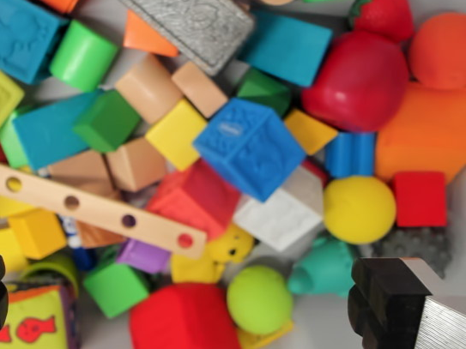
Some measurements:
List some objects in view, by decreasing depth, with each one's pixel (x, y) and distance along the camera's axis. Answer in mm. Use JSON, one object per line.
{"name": "lime green ball", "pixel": [259, 299], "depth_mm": 391}
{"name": "purple block", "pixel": [141, 255], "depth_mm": 378}
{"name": "blue textured cube", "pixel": [348, 154], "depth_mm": 367}
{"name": "yellow ball", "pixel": [359, 210], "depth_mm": 360}
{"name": "blue textured cube", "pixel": [46, 135], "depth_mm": 351}
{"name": "green cylinder block", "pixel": [83, 57], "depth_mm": 338}
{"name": "blue textured cube", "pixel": [292, 50], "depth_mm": 335}
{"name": "red toy apple", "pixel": [361, 82], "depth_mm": 317}
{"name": "blue textured cube", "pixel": [246, 142], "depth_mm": 309}

